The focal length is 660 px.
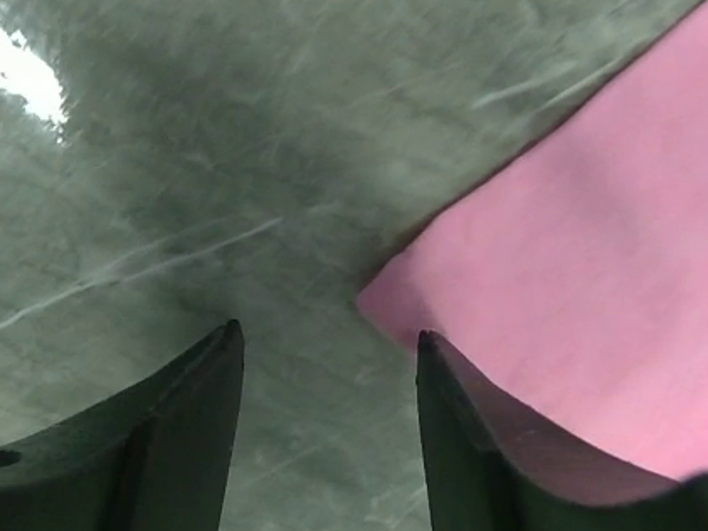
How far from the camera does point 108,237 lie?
136mm

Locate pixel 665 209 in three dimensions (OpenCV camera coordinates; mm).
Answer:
(79, -14, 166)

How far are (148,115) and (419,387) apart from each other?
8.1 cm

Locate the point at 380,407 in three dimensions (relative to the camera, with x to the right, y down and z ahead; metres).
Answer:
(0.007, 0.037, 0.173)

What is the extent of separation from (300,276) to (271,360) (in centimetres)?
2.3

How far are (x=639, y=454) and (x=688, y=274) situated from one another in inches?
2.48

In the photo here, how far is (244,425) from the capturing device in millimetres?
165

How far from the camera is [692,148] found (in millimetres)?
160

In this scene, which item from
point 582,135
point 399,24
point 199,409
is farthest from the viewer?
point 582,135

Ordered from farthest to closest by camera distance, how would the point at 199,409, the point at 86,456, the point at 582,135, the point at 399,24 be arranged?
the point at 582,135 → the point at 399,24 → the point at 199,409 → the point at 86,456

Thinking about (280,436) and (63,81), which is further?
(280,436)

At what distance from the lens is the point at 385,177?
0.145 metres

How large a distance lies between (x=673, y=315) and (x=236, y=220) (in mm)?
123

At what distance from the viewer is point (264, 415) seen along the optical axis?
0.165 m

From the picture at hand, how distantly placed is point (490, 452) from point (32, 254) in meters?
0.102

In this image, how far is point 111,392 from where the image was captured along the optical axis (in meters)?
0.152

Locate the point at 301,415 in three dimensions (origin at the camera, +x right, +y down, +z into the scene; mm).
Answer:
(-13, 38, 168)

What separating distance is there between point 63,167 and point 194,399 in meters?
0.055

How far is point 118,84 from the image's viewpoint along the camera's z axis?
0.407 ft

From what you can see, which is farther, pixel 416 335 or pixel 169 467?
pixel 416 335

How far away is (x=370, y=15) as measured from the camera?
0.129 metres

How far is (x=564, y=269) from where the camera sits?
0.166 meters
